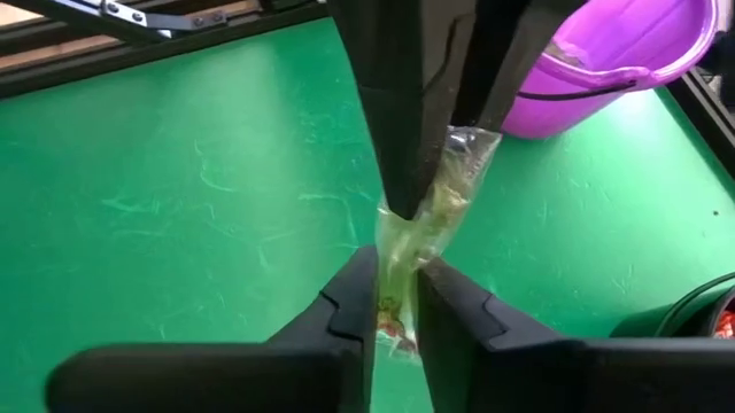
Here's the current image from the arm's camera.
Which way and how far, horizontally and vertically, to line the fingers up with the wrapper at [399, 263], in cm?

0.1 centimetres left, 0.2 centimetres up

